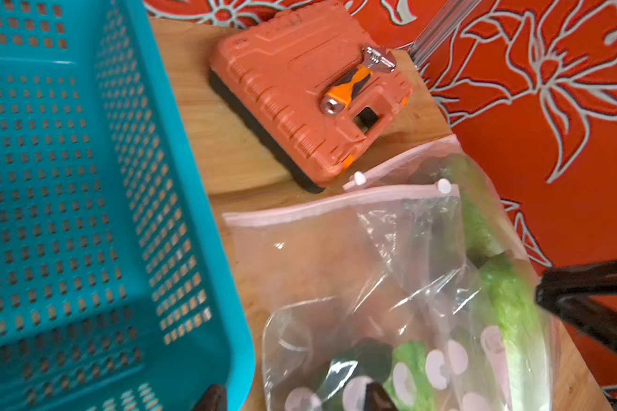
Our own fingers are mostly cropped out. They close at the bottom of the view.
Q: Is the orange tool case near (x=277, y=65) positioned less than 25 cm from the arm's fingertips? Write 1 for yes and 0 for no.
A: 0
